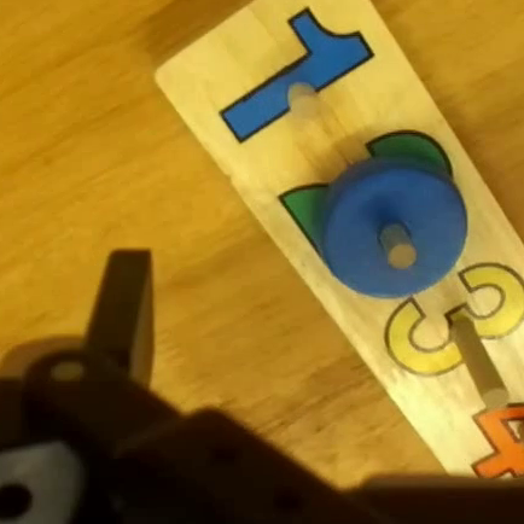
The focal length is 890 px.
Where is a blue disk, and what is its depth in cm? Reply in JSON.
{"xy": [386, 192], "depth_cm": 22.0}
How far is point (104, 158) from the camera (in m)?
0.231
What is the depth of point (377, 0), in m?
0.218
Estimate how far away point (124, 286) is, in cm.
13.8
